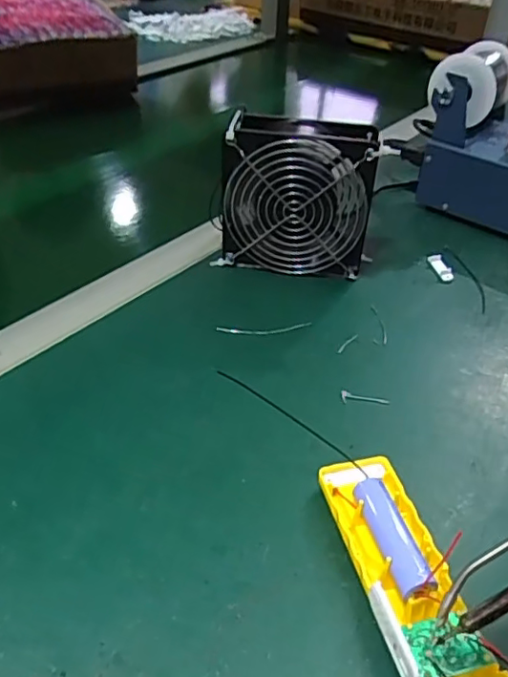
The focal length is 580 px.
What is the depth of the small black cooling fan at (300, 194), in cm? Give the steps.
Endpoints: (298, 118), (298, 275)
True span ≈ 13.1 cm
Apparent span = 275 − 118 = 157 px
Distance = focal length × true span / apparent span = 580 × 13.1 / 157 = 48.4 cm
